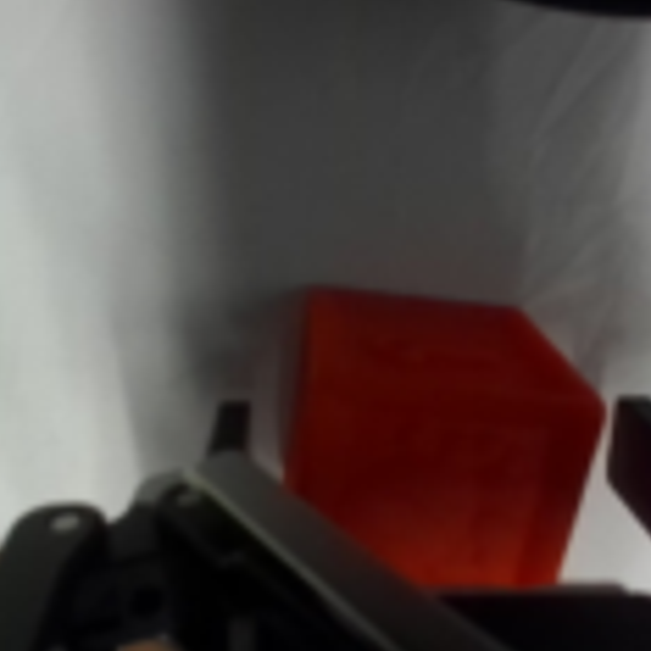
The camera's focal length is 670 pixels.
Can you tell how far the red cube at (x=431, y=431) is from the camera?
Roughly 0.13 meters.

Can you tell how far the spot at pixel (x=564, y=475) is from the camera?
Roughly 0.14 meters.

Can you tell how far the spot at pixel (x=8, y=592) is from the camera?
Roughly 0.08 meters.

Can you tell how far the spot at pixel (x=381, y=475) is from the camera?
Roughly 0.14 meters.

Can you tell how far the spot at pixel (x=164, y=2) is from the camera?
Roughly 0.15 meters.

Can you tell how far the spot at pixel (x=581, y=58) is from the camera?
Roughly 0.16 meters.

